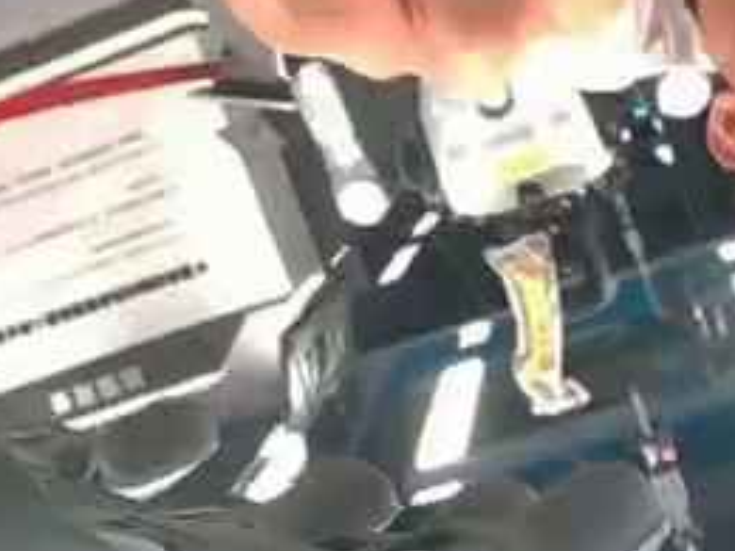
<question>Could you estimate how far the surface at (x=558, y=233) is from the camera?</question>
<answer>209 cm</answer>
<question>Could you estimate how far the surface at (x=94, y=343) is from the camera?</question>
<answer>611 cm</answer>
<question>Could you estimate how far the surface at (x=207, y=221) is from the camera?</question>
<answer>608 cm</answer>
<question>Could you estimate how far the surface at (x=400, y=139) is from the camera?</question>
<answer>211 cm</answer>
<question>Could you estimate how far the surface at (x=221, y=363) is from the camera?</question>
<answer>623 cm</answer>
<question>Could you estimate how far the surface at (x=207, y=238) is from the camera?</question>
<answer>610 cm</answer>
